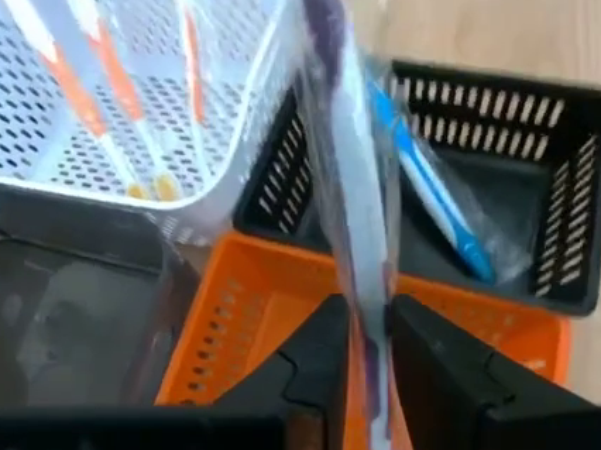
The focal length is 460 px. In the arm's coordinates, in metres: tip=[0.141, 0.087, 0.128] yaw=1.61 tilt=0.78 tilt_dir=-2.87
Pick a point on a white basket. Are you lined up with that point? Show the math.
White basket: pixel (24, 133)
Where the gripper would land if lowered straight down: (366, 310)
Gap right in the image ~ -0.236 m
Gap up in the image ~ 0.151 m
Image right, in the arm's axes = (cos(yaw), sin(yaw)) = (cos(1.61), sin(1.61)) = (-0.039, 0.999)
Image up, in the arm's axes = (-sin(yaw), cos(yaw)) = (-0.999, -0.039)
Move = gap right * image right + gap up * image up = -0.236 * (-0.039, 0.999) + 0.151 * (-0.999, -0.039) = (-0.142, -0.242) m
Goal = tip + move = (0.141, 0.087) + (-0.142, -0.242) = (-0.001, -0.155) m
Distance to move = sqrt((-0.142)**2 + (-0.242)**2) = 0.281 m
Lined up (within 0.02 m)? 0.281 >= 0.02, so no
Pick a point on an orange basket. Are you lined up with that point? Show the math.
Orange basket: pixel (236, 336)
Where the gripper would land if lowered straight down: (366, 310)
Gap right in the image ~ -0.080 m
Gap up in the image ~ 0.015 m, after correcting for the viewing angle (in raw pixels, the point is below the landing spot)
Image right, in the arm's axes = (cos(yaw), sin(yaw)) = (cos(1.61), sin(1.61)) = (-0.039, 0.999)
Image up, in the arm's axes = (-sin(yaw), cos(yaw)) = (-0.999, -0.039)
Move = gap right * image right + gap up * image up = -0.080 * (-0.039, 0.999) + 0.015 * (-0.999, -0.039) = (-0.012, -0.081) m
Goal = tip + move = (0.141, 0.087) + (-0.012, -0.081) = (0.129, 0.006) m
Distance to move = sqrt((-0.012)**2 + (-0.081)**2) = 0.082 m
Lined up (within 0.02 m)? 0.082 >= 0.02, so no
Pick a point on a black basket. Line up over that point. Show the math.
Black basket: pixel (533, 202)
Where the gripper would land if lowered straight down: (366, 310)
Gap right in the image ~ 0.077 m
Gap up in the image ~ 0.085 m
Image right, in the arm's axes = (cos(yaw), sin(yaw)) = (cos(1.61), sin(1.61)) = (-0.039, 0.999)
Image up, in the arm's axes = (-sin(yaw), cos(yaw)) = (-0.999, -0.039)
Move = gap right * image right + gap up * image up = 0.077 * (-0.039, 0.999) + 0.085 * (-0.999, -0.039) = (-0.088, 0.074) m
Goal = tip + move = (0.141, 0.087) + (-0.088, 0.074) = (0.053, 0.161) m
Distance to move = sqrt((-0.088)**2 + 0.074**2) = 0.115 m
Already lined up (within 0.02 m)? 0.115 >= 0.02, so no
